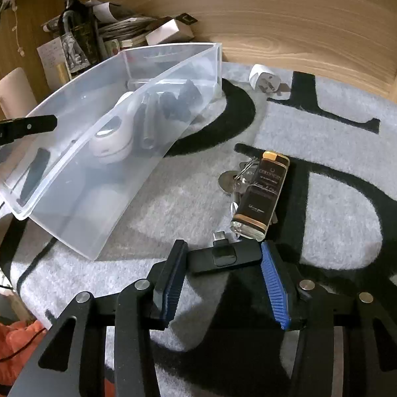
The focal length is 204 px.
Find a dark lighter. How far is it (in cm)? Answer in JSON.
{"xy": [261, 195], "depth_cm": 13.5}
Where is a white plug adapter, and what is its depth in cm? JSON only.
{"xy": [263, 80], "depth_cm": 24.6}
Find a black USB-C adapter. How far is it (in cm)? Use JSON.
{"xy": [224, 256], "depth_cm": 11.7}
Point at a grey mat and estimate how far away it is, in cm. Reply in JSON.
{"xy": [343, 135], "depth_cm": 20.1}
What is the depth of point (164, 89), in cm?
14.1
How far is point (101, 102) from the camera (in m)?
0.232
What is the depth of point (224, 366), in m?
0.081
